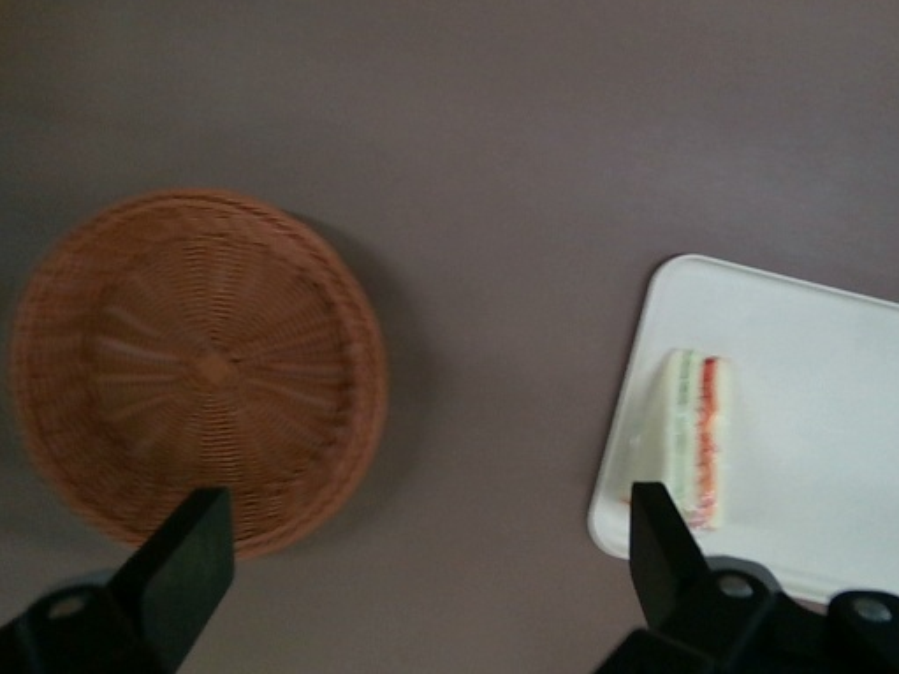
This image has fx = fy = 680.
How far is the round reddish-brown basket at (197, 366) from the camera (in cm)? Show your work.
Actual span ~ 29.2 cm
Opposite edges: (8, 348), (387, 394)
Apparent span = sqrt((387 - 8)**2 + (394 - 348)**2) = 382 px
Distance = focal length * actual span / apparent span = 680 * 29.2 / 382 = 52.0 cm
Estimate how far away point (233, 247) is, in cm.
55.5
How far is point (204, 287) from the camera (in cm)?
55.9
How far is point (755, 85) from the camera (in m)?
0.554
